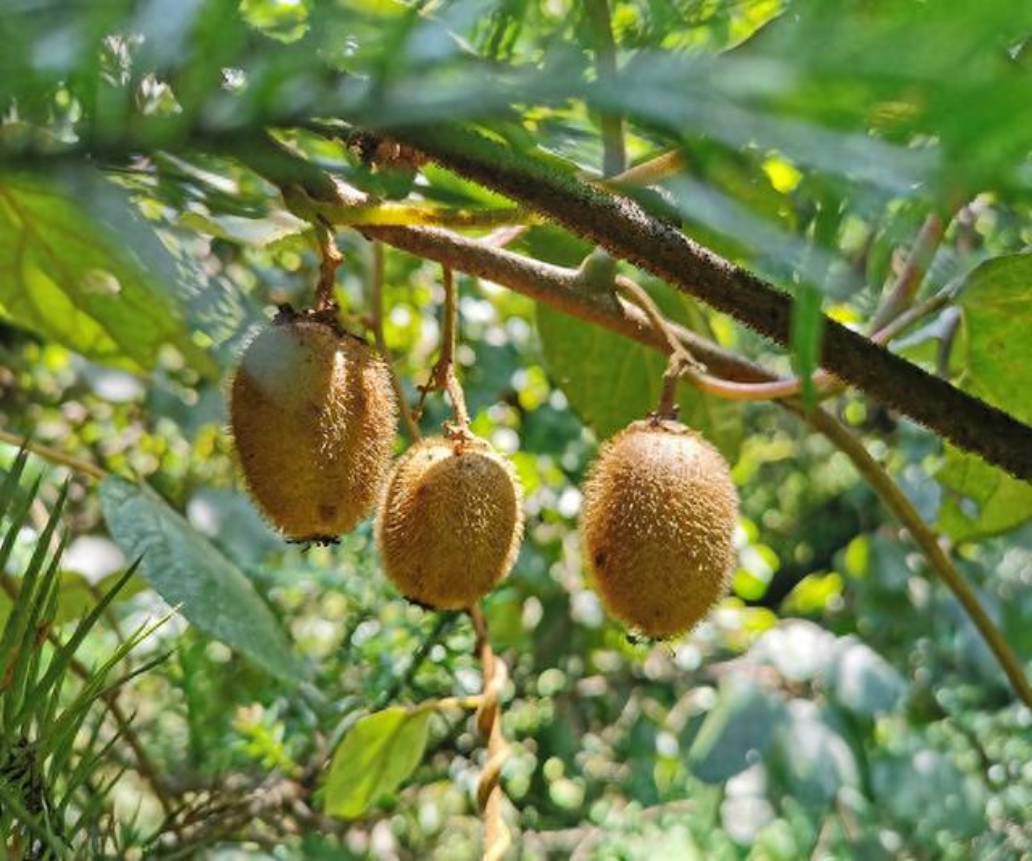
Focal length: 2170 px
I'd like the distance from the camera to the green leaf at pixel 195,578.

538 mm

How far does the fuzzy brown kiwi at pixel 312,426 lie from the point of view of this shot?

474 mm

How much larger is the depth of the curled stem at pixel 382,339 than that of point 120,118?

329 mm

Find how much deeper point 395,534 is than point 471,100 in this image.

261 mm

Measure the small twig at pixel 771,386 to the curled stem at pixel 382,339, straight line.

119 mm

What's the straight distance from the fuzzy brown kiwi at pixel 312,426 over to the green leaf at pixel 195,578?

83 mm

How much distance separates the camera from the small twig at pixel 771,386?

521 mm

